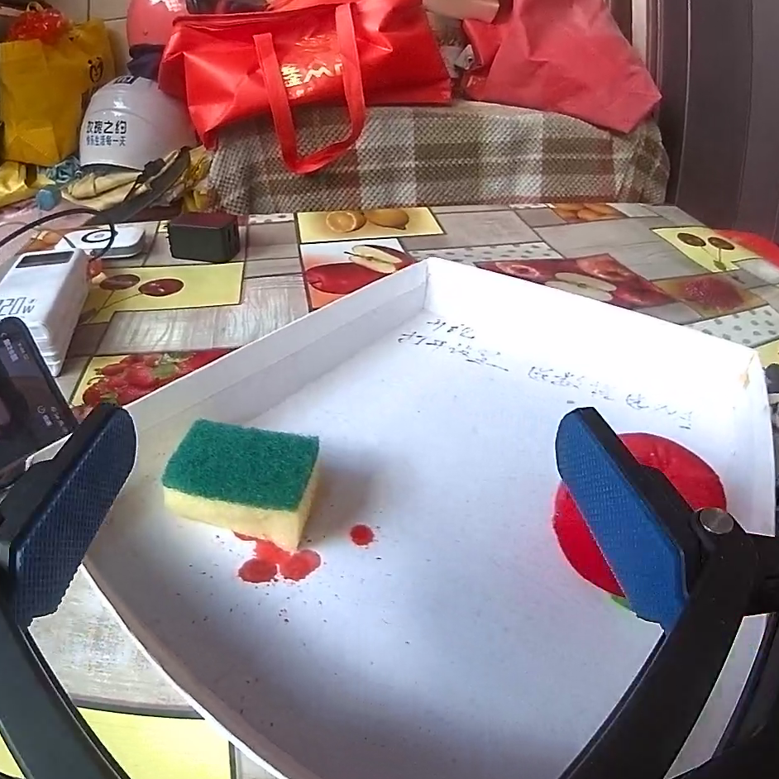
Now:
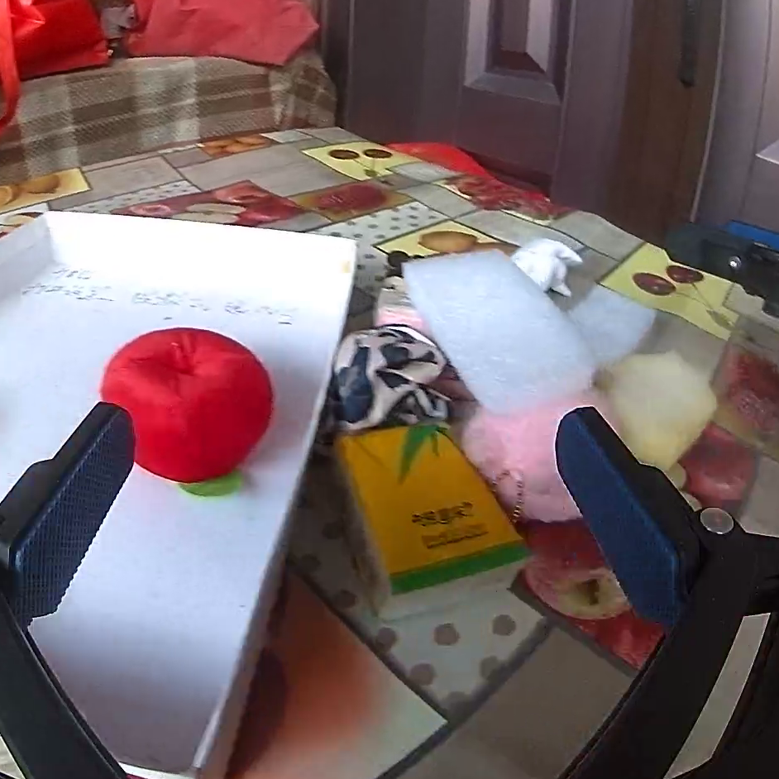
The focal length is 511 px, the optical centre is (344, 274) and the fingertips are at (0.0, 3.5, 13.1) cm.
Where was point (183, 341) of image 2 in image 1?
[658, 452]
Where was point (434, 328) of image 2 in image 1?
out of view
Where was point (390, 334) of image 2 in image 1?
out of view
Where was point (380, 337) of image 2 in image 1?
out of view
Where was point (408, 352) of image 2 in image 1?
out of view
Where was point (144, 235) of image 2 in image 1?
[533, 302]
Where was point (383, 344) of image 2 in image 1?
out of view
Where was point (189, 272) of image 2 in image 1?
[583, 352]
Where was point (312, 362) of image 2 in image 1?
[737, 480]
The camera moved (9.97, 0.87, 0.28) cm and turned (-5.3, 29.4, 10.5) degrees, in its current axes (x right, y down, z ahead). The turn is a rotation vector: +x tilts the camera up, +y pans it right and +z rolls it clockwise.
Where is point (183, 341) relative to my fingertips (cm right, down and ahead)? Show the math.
Match in image 1: (658, 452)
Lens distortion: too large to triangulate
Estimated depth ≈ 20.1 cm
Right of the camera ≈ -6.6 cm
Down from the camera ≈ 2.8 cm
Offset = (right, down, depth) − fingertips = (-6.6, 2.8, 20.1) − (0.0, 3.5, 13.1) = (-6.6, -0.7, 7.0) cm
Would the fingertips close on that exact spot? no
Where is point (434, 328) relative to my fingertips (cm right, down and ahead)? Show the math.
Match in image 1: out of view, so can't triangulate
Estimated depth ≈ 21.2 cm
Right of the camera = (x − centre x) × depth ÷ focal length = (434 − 344) × 21.2 ÷ 511 = 3.7 cm
Down from the camera = (y − centre y) × depth ÷ focal length = (328 − 274) × 21.2 ÷ 511 = 2.2 cm
Offset = (right, down, depth) − fingertips = (3.7, 2.2, 21.2) − (0.0, 3.5, 13.1) = (3.7, -1.3, 8.1) cm
Would the fingertips close on that exact spot? no
